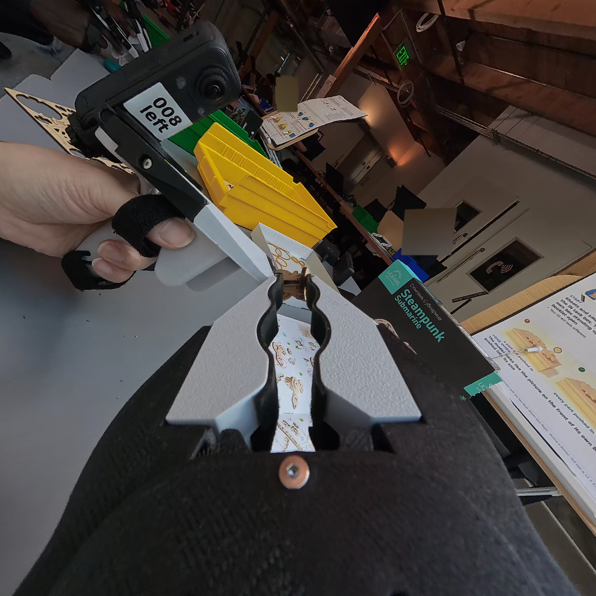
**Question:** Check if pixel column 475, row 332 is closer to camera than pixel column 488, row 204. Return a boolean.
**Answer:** True

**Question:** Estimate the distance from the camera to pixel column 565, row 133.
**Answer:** Roughly 139.8 inches.

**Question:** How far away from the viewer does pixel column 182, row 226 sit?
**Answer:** Roughly 5.9 inches.

